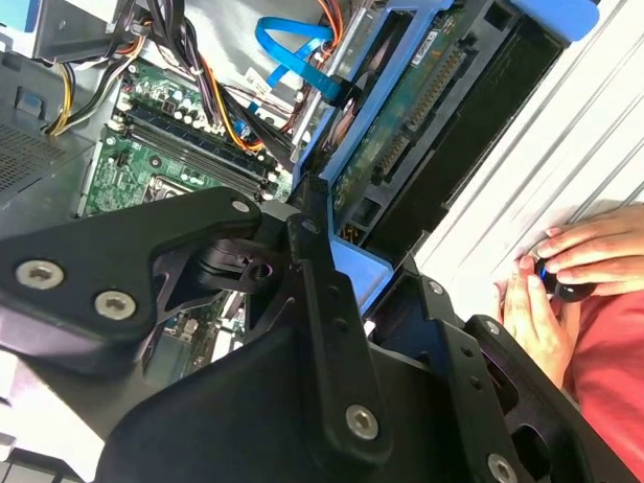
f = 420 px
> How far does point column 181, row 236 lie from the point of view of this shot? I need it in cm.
9.0 centimeters
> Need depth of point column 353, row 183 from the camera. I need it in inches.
5.6 inches
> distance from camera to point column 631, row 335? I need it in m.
0.573 meters
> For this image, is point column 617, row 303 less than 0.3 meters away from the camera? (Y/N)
N
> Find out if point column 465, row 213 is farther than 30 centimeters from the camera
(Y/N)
Y
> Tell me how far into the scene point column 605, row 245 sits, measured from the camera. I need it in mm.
417 millimeters
